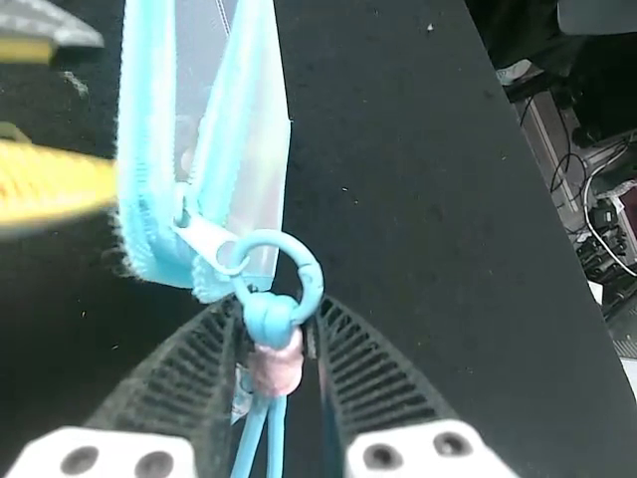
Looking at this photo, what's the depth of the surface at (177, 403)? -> 8.7 cm, roughly.
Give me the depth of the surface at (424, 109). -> It's about 39.8 cm away.
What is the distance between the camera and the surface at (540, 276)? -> The camera is 42.0 cm from the surface at (540, 276).
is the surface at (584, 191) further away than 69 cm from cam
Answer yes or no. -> Yes
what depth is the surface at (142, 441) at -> Somewhere near 7.5 cm.
